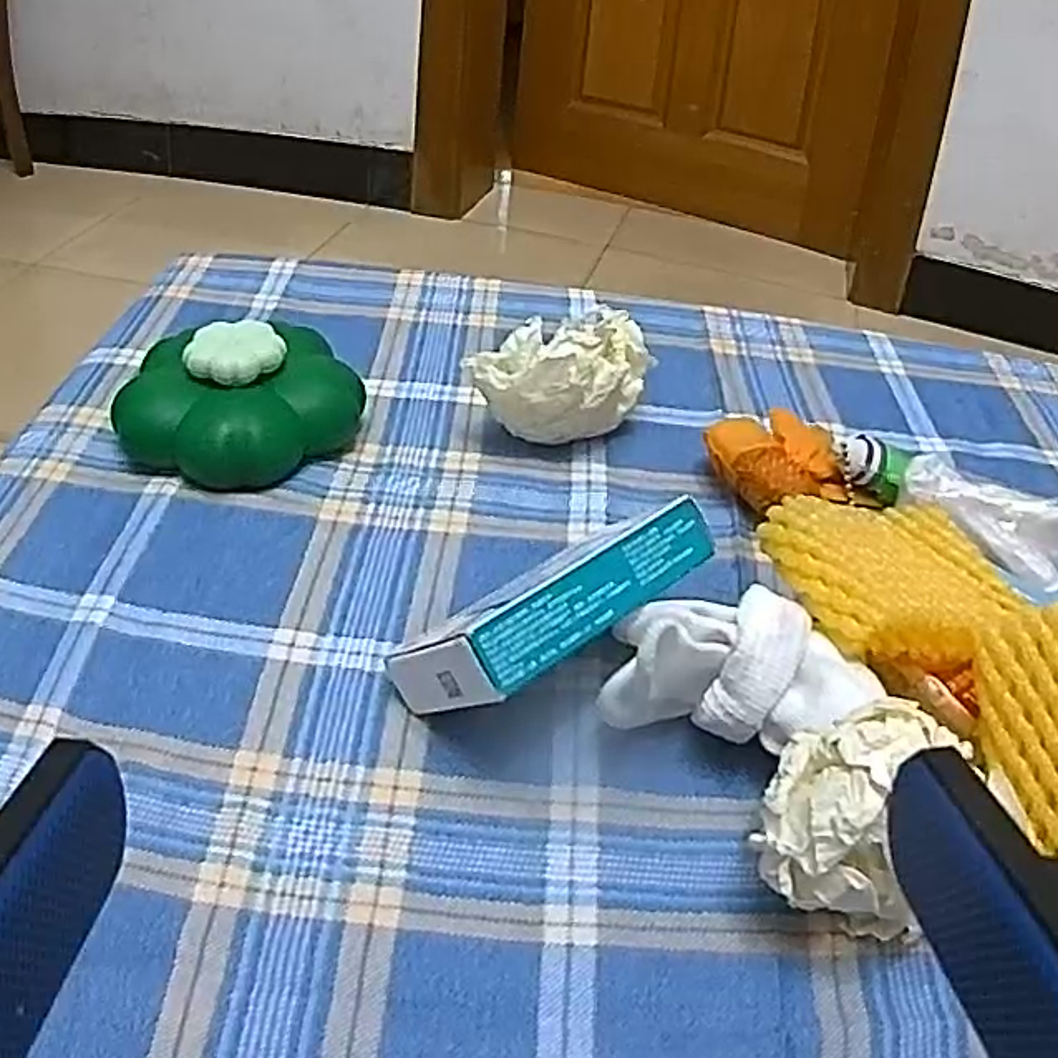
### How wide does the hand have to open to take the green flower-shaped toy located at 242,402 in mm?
roughly 94 mm

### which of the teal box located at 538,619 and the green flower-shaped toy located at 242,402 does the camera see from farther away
That's the green flower-shaped toy.

